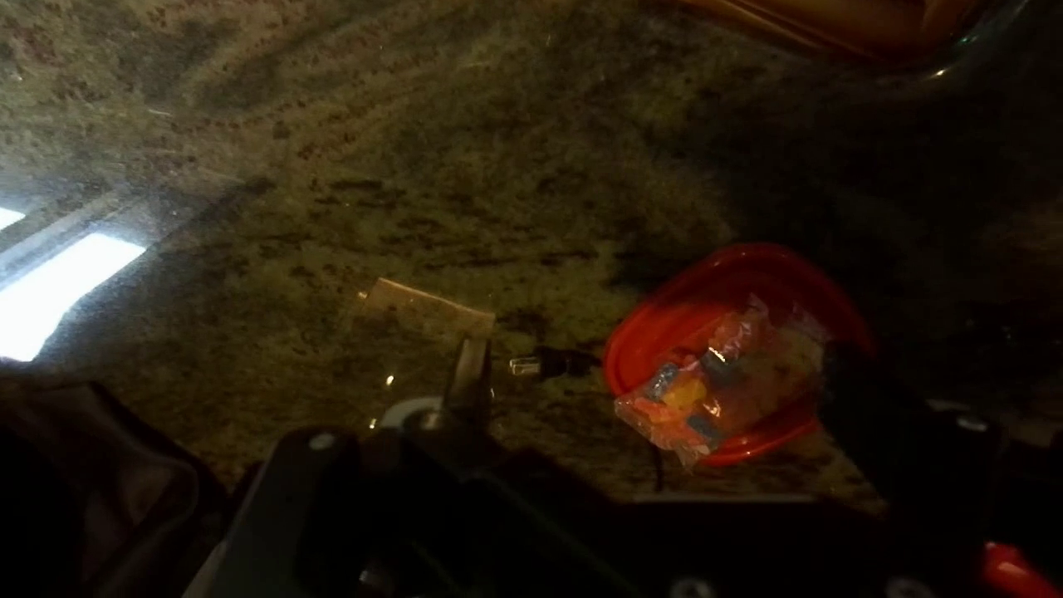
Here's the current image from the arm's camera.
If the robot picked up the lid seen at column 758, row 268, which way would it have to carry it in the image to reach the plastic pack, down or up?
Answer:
down
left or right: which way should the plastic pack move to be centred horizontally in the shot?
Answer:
left
